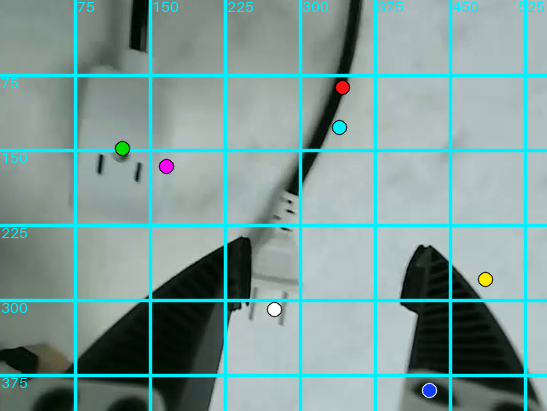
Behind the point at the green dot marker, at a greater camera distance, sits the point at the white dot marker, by 0.03 m.
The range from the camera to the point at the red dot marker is 0.16 m.
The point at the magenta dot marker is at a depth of 0.17 m.
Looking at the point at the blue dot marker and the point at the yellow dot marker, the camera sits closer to the point at the blue dot marker.
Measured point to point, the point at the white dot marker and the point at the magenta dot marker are 0.08 m apart.
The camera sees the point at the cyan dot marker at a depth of 0.17 m.
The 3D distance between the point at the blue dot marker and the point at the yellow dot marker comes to 0.14 m.
